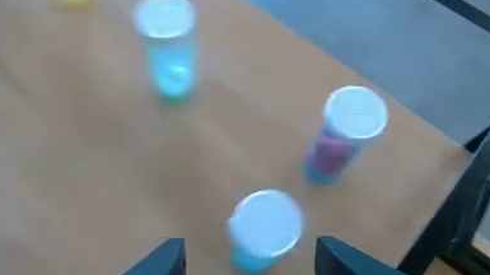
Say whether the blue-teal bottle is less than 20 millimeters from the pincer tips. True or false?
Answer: false
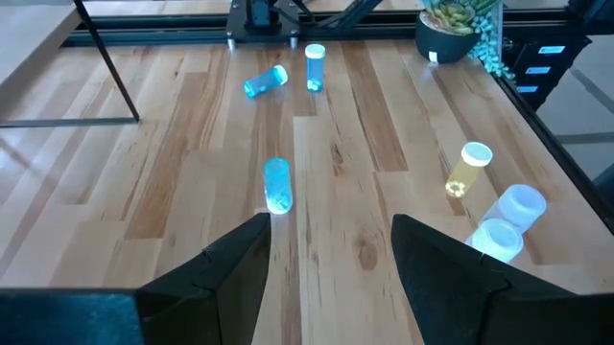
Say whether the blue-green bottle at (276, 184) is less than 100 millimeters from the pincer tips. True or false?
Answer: false
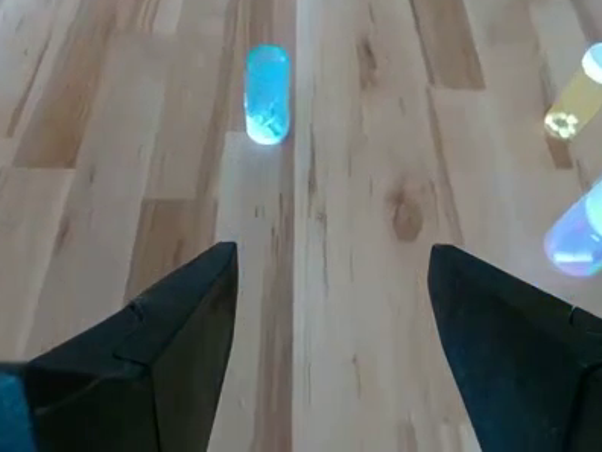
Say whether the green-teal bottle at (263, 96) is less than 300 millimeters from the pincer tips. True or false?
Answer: true
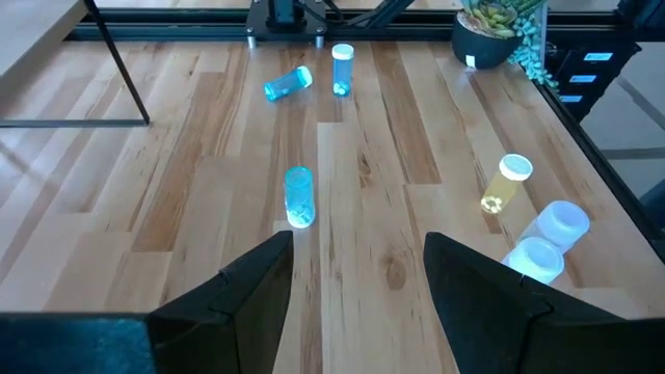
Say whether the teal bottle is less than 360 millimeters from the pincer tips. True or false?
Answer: true
